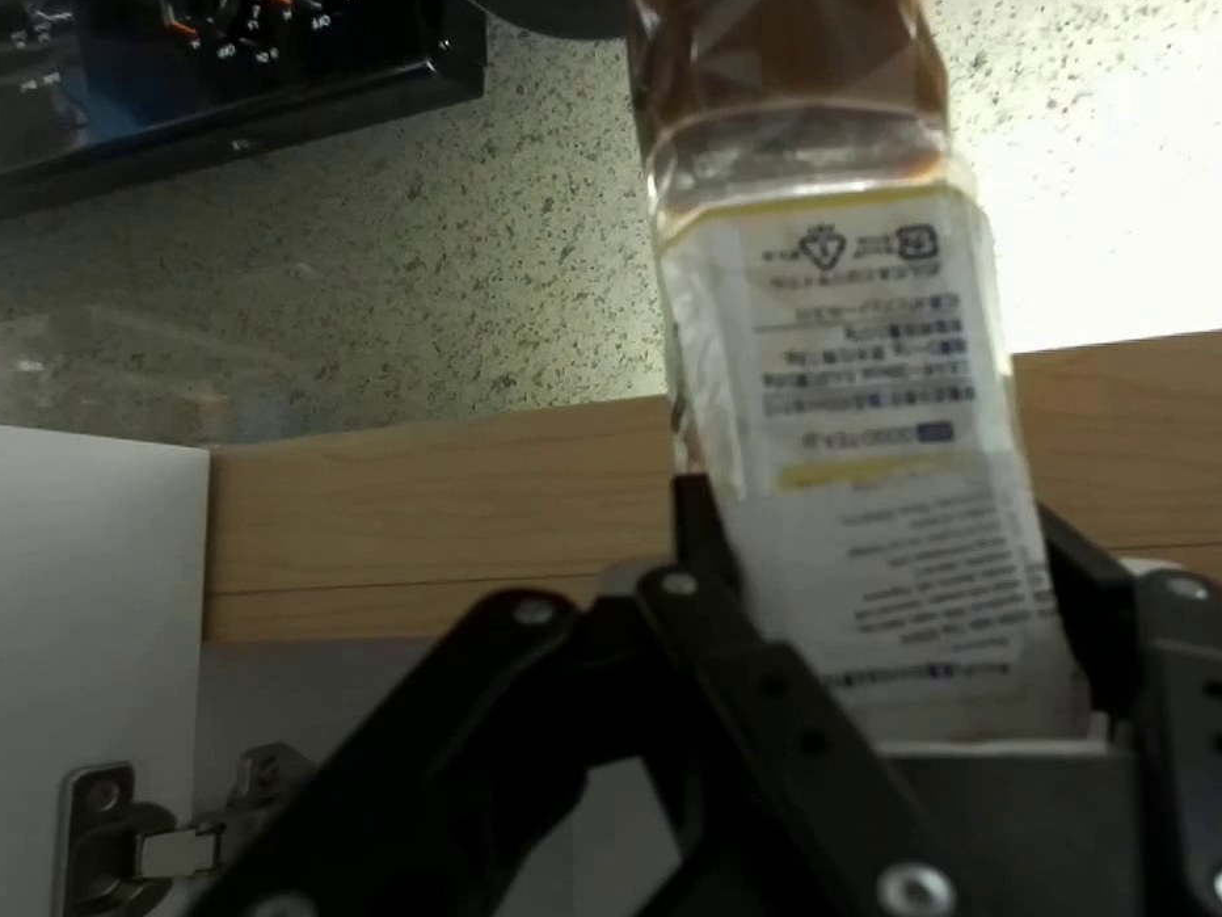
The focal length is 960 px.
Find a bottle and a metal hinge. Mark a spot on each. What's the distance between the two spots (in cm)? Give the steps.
Bottle: pixel (838, 364), depth ≈ 14.0 cm
Metal hinge: pixel (127, 853), depth ≈ 29.6 cm
Offset in the image plane ≈ 23.7 cm
Depth offset = 29.6 − 14.0 = 15.6 cm
Straight-line distance = √(offset in the image plane² + depth offset²) = √(23.7² + 15.6²) = 28.4 cm
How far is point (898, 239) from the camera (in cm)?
14.2
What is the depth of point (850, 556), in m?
0.136
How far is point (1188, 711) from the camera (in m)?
0.093
